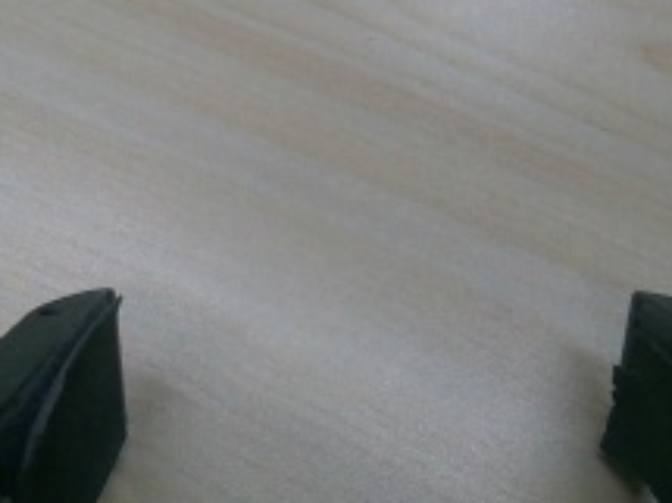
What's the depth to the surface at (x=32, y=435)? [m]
Depth: 0.063 m.
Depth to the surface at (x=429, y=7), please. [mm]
Its depth is about 143 mm.
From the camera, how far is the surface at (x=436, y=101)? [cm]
13.3 cm.
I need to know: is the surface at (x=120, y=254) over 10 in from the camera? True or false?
false
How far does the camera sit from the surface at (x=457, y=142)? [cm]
Its depth is about 12.9 cm.
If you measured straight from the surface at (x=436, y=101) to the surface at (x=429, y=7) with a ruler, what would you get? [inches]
I get 0.9 in.
